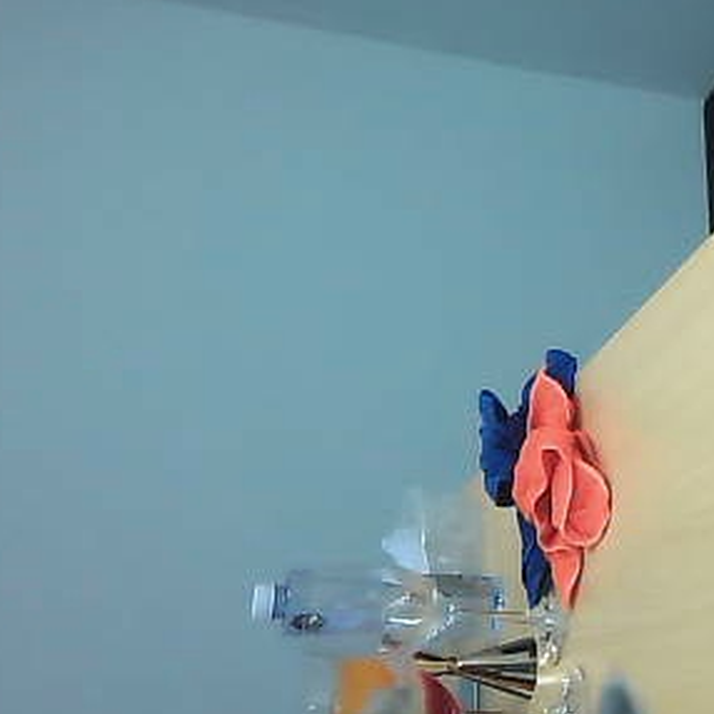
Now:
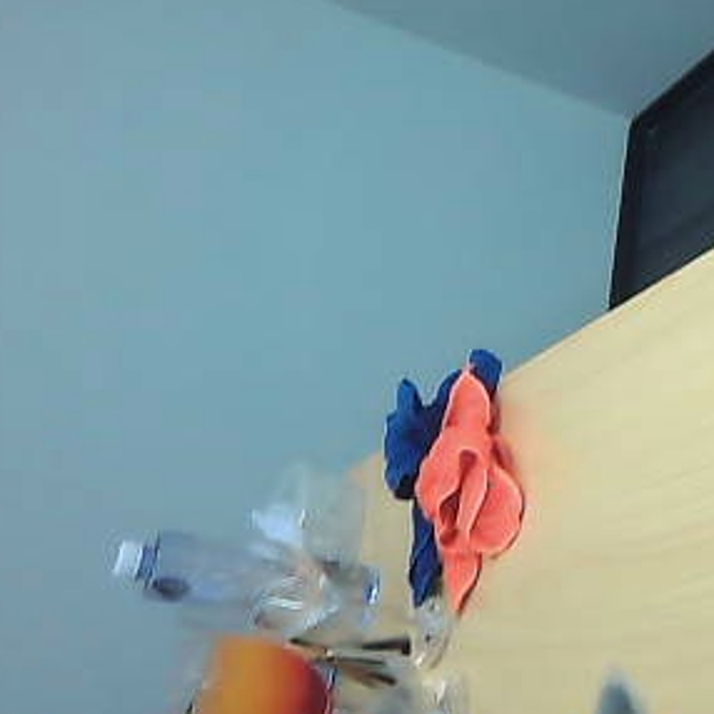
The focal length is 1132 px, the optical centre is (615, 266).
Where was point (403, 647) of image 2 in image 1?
[530, 649]
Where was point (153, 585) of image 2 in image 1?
[291, 622]
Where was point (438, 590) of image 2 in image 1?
[550, 588]
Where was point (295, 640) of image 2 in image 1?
[420, 655]
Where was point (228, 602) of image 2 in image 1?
[361, 628]
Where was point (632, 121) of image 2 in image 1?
[705, 99]
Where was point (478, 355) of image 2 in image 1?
[552, 355]
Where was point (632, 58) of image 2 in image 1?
[691, 38]
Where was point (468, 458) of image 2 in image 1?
[551, 456]
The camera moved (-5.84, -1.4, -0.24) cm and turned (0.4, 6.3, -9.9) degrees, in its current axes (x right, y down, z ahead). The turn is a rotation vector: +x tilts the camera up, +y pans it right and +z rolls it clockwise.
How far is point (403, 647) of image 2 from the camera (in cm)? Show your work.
Same point in image 1: (530, 649)
Lens distortion: small
Without the rotation = (530, 649) rotated by (-0.4, -6.3, 9.9) degrees = (336, 633)
Parallax in x = 336 - 403 = -67 px
Pixels from centre = 336 - 615 = -279 px
Depth = (focal length * move right - pixels from centre * move ahead) / parallax = (1132 * (-5.84) - (-279) * (-0.24)) / (-67) = (-6610.88 - 66.96) / (-67) = -6677.84 / (-67) = 99.7 cm
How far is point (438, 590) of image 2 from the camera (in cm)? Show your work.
Same point in image 1: (550, 588)
Lens distortion: small
Without the rotation = (550, 588) rotated by (-0.4, -6.3, 9.9) degrees = (368, 574)
Parallax in x = 368 - 438 = -70 px
Pixels from centre = 368 - 615 = -247 px
Depth = (focal length * move right - pixels from centre * move ahead) / parallax = (1132 * (-5.84) - (-247) * (-0.24)) / (-70) = (-6610.88 - 59.28) / (-70) = -6670.16 / (-70) = 95.3 cm
